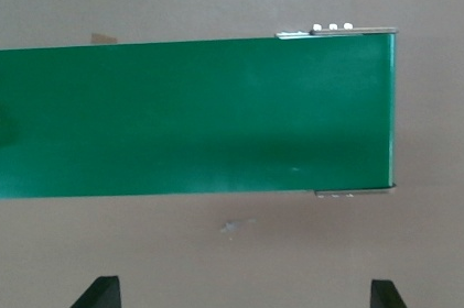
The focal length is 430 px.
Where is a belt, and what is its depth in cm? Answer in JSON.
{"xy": [153, 117], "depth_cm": 40.7}
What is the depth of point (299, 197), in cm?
49.5
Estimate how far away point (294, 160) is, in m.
0.413
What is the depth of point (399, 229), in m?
0.500
